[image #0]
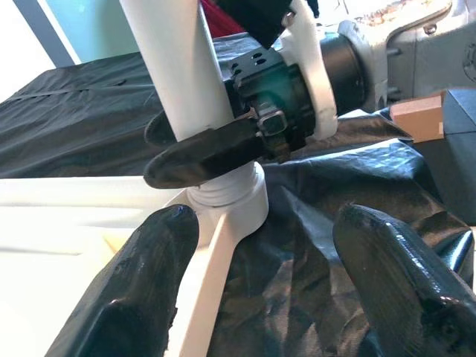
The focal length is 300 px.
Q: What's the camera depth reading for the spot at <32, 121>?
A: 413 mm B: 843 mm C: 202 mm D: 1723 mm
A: A
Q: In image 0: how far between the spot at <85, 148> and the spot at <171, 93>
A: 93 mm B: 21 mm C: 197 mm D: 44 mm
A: C
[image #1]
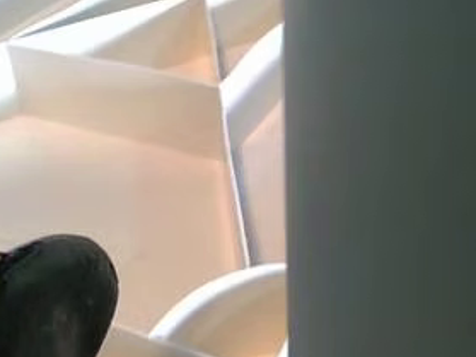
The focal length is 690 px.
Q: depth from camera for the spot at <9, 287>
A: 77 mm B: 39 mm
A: A
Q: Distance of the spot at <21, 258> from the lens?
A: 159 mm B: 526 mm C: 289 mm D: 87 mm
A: D
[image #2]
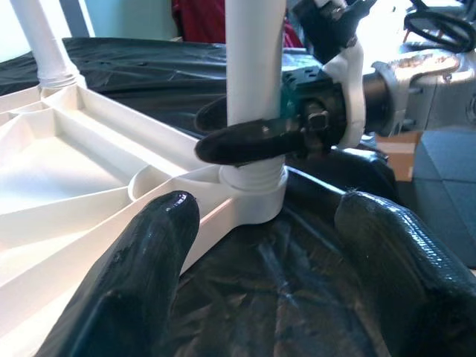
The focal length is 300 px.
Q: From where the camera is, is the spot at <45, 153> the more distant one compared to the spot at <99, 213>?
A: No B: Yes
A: B
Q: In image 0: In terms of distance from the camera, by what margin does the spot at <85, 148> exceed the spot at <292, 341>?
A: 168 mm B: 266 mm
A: A
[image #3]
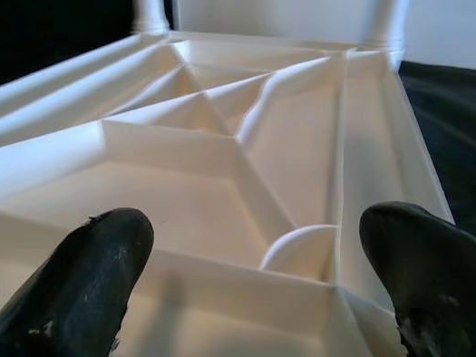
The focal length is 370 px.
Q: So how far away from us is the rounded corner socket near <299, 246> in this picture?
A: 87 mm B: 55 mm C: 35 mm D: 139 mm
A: D
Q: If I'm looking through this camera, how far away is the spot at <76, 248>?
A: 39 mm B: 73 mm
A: B
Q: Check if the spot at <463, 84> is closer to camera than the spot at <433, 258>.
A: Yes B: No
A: B
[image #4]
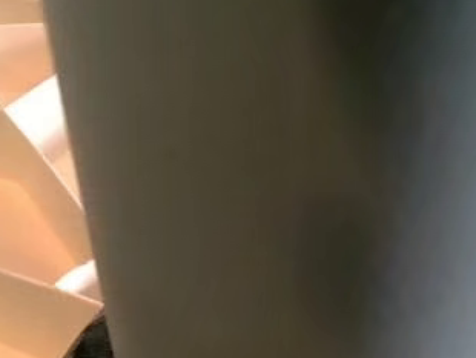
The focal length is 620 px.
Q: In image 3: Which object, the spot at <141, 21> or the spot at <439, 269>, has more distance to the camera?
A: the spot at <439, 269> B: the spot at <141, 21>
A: B
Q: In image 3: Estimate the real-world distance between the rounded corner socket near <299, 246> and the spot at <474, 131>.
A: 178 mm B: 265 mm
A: B
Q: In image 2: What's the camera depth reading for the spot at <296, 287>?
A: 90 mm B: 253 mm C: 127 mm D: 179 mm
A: D
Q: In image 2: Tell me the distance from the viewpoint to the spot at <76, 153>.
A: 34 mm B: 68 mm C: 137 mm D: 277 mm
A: D
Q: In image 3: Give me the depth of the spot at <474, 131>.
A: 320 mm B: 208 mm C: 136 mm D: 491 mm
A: A
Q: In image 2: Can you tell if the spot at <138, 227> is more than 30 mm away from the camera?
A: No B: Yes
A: B
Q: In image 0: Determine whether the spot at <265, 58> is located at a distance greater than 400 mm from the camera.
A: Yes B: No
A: B
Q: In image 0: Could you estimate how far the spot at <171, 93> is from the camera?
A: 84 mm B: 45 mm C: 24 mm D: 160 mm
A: D
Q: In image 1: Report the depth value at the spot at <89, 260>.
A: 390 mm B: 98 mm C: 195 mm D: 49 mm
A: B
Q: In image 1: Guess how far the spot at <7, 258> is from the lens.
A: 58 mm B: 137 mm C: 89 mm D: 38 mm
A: C
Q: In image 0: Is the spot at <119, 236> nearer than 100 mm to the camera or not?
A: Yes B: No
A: B
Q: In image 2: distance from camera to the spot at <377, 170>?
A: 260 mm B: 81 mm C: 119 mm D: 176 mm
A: A
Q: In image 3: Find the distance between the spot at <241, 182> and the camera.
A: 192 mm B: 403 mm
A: A
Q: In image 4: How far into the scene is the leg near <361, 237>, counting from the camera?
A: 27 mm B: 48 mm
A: B
